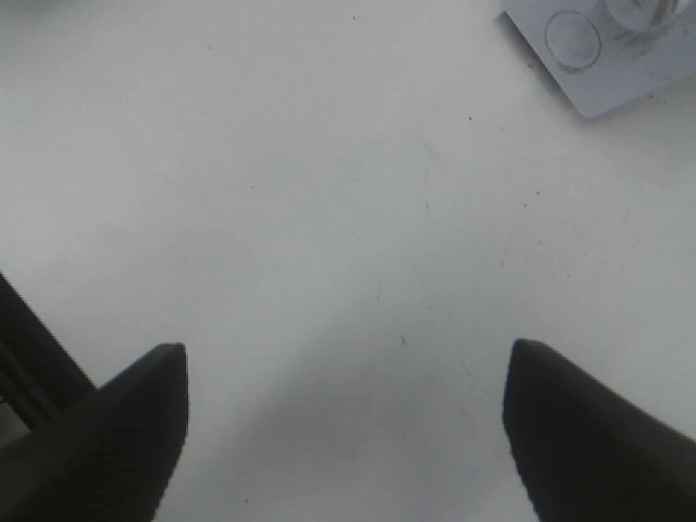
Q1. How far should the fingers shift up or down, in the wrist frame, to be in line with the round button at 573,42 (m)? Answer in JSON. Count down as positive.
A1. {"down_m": -0.066}

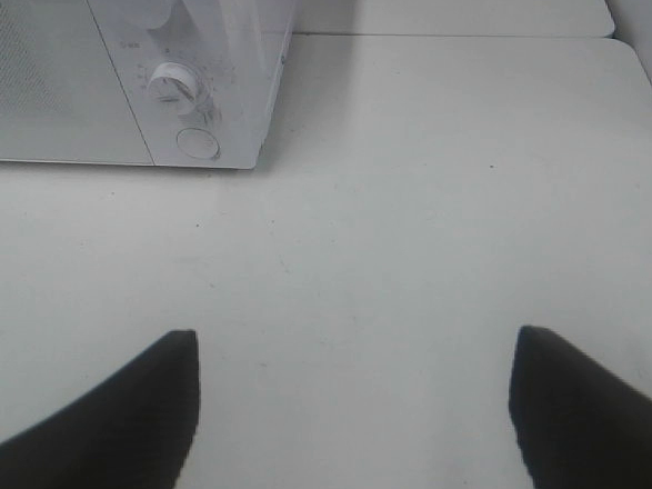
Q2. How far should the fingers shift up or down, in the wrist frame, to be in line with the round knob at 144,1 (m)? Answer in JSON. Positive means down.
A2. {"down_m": -0.077}

